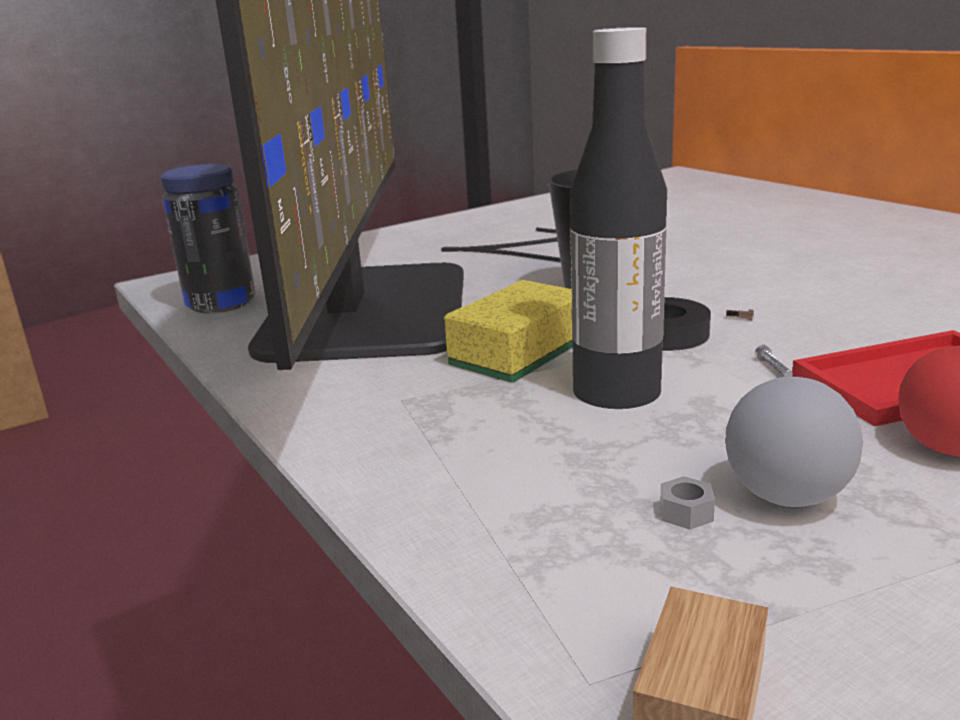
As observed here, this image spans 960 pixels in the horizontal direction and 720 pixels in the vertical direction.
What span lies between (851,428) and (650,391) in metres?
0.161

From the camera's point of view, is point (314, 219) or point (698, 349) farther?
point (698, 349)

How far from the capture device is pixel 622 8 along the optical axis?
350.2 cm

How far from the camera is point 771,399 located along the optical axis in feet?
1.373

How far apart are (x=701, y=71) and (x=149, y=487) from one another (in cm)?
140.0

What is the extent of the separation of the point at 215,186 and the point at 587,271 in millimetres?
378

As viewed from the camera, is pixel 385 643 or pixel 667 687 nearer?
pixel 667 687

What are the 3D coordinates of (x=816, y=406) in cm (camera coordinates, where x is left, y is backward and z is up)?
(-16.3, -40.9, -2.3)

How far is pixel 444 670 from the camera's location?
36.5 cm

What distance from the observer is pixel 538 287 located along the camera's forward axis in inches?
26.19

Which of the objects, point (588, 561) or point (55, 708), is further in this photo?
point (55, 708)

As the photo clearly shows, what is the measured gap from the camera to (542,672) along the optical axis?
34.5 centimetres

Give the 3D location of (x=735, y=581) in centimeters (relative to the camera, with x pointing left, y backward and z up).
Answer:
(-11.8, -38.9, -10.2)

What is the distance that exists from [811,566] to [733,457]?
64 millimetres

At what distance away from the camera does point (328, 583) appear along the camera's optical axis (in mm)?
1501

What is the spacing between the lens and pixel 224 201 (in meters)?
0.745

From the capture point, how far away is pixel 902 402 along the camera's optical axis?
0.479 m

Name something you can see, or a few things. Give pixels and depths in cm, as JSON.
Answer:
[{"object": "monitor", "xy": [324, 184], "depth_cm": 57.1}, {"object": "ball", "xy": [794, 441], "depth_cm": 40.5}]
